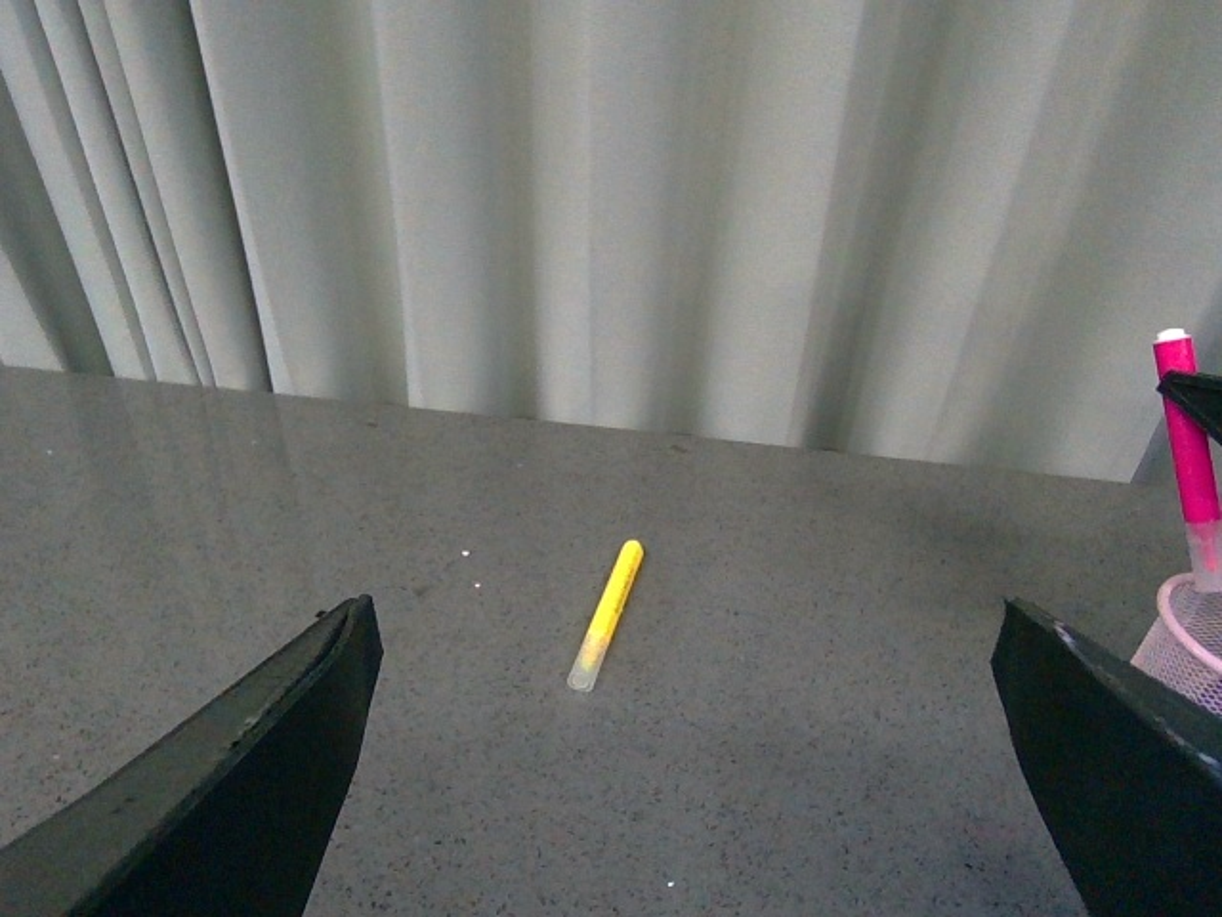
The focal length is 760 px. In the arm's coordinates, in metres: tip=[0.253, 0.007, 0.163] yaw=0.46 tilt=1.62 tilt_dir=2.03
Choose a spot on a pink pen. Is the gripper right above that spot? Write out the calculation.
Pink pen: pixel (1173, 344)
Spot straight below the gripper: below the picture
Offset right in the picture ≈ 0.231 m
Offset up in the picture ≈ 0.228 m
Picture right, in the arm's axes = (cos(yaw), sin(yaw)) = (cos(0.46), sin(0.46)) = (0.896, 0.444)
Picture up, in the arm's axes = (-sin(yaw), cos(yaw)) = (-0.444, 0.896)
Move = offset right × picture right + offset up × picture up = 0.231 × (0.896, 0.444) + 0.228 × (-0.444, 0.896) = (0.106, 0.307) m
New position = tip + move = (0.253, 0.007) + (0.106, 0.307) = (0.359, 0.314) m
Distance to move = √(0.106² + 0.307²) = 0.325 m
Lined up (within 0.02 m)? 0.325 ≥ 0.02, so no
